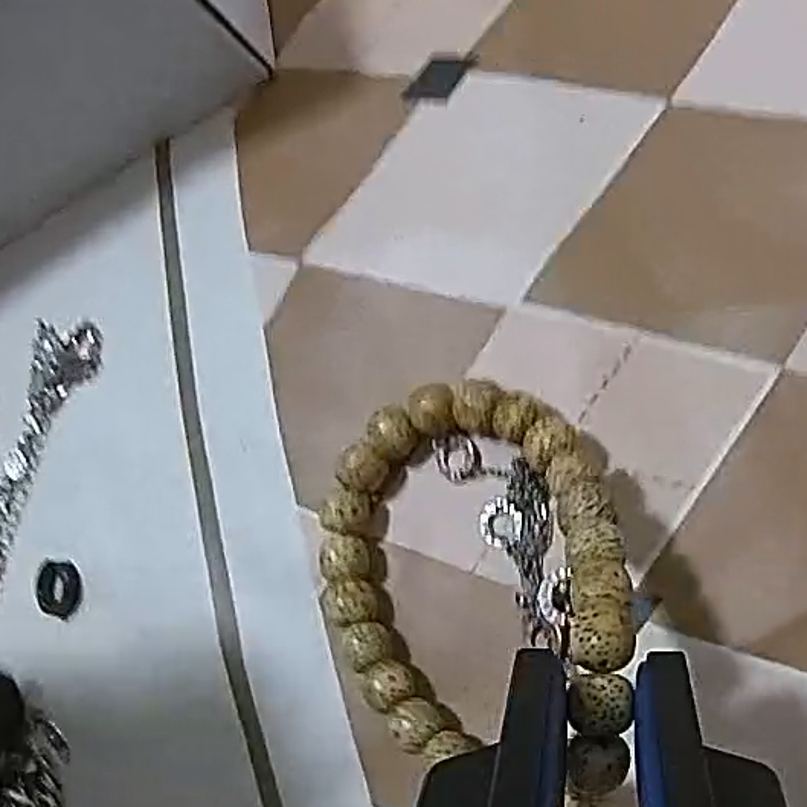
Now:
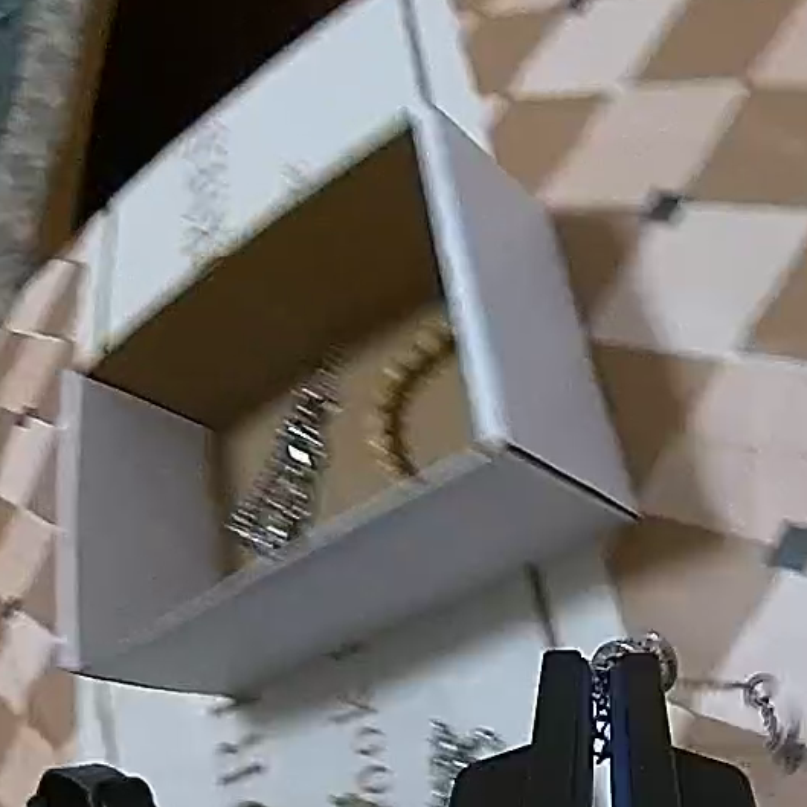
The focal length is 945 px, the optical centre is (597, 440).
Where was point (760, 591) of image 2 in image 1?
[392, 128]
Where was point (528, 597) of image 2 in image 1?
[152, 173]
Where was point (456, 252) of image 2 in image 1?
out of view
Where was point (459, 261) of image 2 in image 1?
out of view
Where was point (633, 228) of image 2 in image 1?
out of view
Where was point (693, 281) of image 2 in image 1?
out of view
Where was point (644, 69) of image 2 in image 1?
out of view
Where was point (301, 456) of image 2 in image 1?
out of view
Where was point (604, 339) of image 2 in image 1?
out of view
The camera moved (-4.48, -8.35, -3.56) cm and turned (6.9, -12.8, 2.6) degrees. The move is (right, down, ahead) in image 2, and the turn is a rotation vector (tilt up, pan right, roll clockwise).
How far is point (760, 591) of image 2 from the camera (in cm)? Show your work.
In image 1: (392, 128)
Lens distortion: too large to triangulate
Estimated depth ≈ 24.4 cm
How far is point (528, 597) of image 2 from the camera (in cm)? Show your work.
In image 1: (152, 173)
Lens distortion: too large to triangulate
Estimated depth ≈ 27.8 cm
